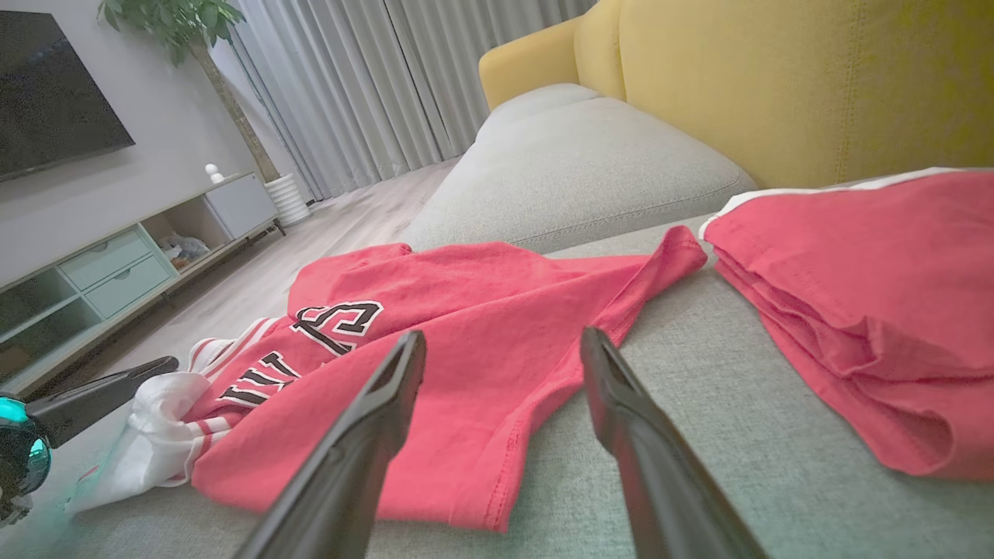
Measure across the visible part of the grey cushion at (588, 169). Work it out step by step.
Physical size: about 47.7 cm
Endpoints: (422, 211), (699, 142)
Size in the image = sqrt((699 - 422)^2 + (211 - 142)^2) = 285 px
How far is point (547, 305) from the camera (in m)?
0.216
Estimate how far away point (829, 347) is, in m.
0.151
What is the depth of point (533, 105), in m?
1.731
